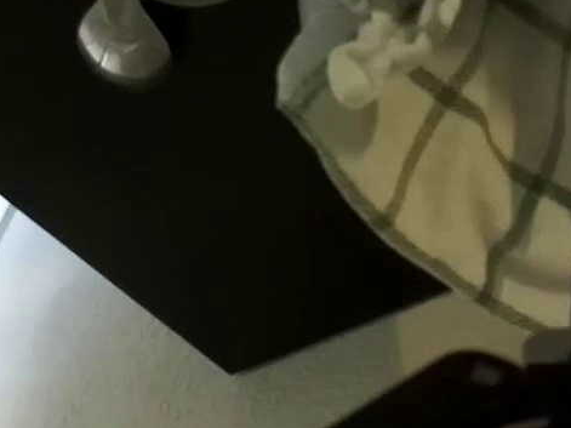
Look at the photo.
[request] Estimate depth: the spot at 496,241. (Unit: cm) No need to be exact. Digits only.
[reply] 22
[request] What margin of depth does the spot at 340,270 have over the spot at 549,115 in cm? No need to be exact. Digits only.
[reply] 21
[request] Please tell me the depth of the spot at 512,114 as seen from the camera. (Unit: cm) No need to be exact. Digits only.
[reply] 22
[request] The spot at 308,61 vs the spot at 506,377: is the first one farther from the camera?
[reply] yes
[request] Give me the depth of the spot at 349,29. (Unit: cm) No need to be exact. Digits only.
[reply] 19
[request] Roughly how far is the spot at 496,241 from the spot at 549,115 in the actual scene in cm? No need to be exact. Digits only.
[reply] 3
